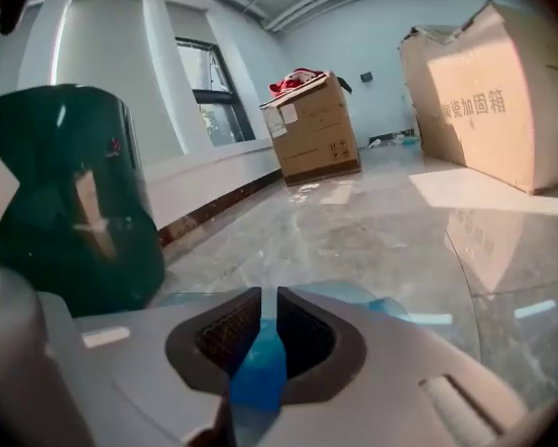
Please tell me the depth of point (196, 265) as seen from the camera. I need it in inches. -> 15.2
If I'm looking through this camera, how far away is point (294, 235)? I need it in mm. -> 377
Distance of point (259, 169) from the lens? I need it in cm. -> 124.2
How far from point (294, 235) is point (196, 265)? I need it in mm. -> 281
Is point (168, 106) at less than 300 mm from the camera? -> nope
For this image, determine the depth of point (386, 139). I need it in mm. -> 1771
